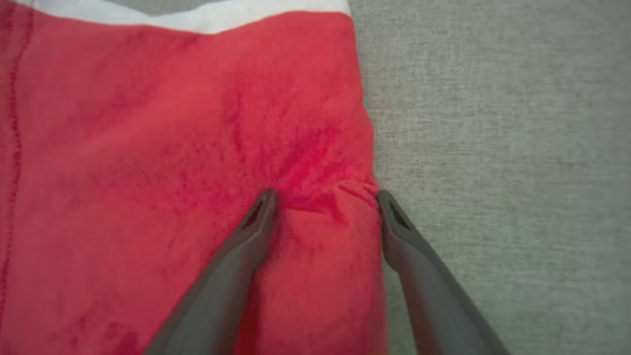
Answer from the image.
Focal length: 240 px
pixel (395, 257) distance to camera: 8.3 cm
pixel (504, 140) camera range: 9.5 cm
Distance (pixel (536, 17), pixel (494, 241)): 10.2 cm
